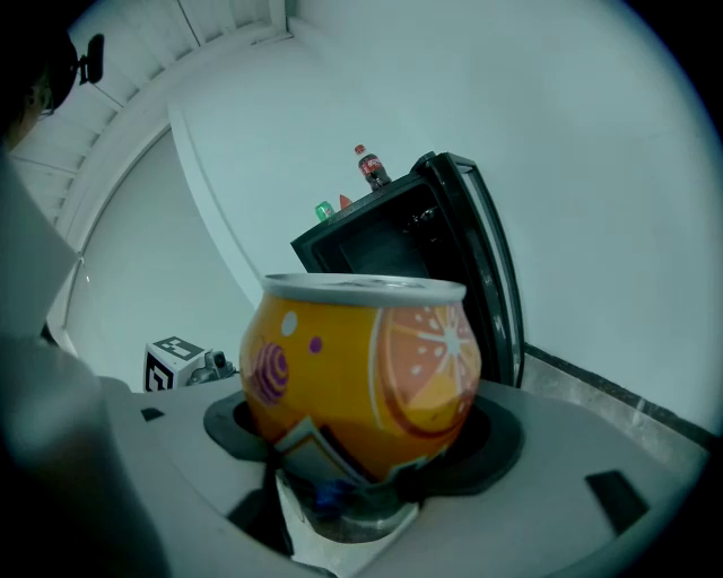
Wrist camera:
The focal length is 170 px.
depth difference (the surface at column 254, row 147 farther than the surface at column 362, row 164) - 154mm.
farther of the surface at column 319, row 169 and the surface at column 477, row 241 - The surface at column 319, row 169.
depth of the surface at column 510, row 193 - 469mm.
